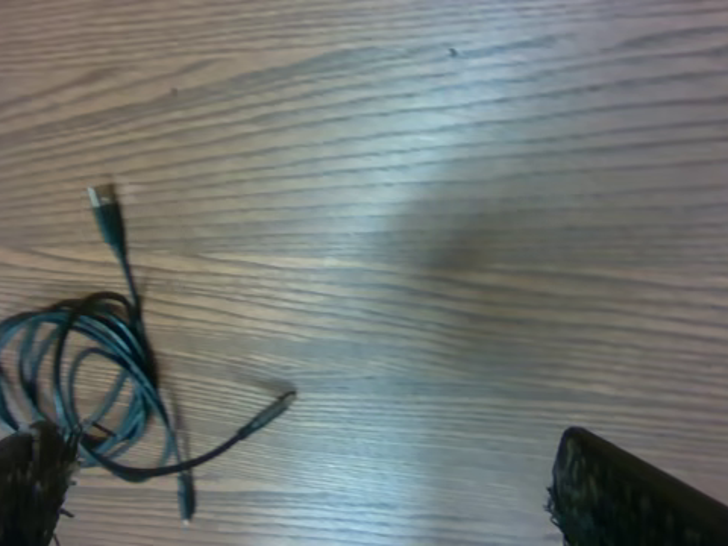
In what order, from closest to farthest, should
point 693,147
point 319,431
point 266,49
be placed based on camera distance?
point 693,147, point 266,49, point 319,431

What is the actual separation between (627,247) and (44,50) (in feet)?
1.242

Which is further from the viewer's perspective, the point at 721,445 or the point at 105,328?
the point at 105,328

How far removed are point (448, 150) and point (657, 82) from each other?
104 millimetres

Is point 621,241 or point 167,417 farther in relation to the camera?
point 167,417

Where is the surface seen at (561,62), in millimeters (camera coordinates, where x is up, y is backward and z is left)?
(107, -260, -100)

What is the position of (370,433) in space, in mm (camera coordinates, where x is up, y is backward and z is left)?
(-104, -321, -4)

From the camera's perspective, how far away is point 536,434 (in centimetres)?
30.2

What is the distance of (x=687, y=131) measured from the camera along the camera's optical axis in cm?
25.7

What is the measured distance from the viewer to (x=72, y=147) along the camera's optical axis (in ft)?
1.044

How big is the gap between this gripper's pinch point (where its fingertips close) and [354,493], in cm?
26.4

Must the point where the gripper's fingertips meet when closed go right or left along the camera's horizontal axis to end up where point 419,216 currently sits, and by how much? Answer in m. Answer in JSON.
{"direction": "right", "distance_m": 0.040}

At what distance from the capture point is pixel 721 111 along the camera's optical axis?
0.830ft

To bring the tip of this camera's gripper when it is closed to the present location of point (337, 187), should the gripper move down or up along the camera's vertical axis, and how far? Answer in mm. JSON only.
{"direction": "up", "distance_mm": 85}

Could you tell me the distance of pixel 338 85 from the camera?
0.281 m

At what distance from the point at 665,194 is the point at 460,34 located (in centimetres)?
13.4

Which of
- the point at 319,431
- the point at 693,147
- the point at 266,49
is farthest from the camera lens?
the point at 319,431

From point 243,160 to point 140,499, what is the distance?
276mm

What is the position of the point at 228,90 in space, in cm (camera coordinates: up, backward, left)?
(11.1, -29.2, 8.3)

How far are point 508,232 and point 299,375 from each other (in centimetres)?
15.7

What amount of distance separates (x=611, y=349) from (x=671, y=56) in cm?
15.2

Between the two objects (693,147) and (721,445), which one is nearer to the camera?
(693,147)

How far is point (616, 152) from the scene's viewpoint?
0.264 meters

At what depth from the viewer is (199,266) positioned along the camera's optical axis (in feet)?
1.046

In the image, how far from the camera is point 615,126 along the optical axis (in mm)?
262

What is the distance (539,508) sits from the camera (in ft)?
1.020

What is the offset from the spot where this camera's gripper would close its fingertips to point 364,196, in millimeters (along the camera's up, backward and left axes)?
(79, -196, -9)
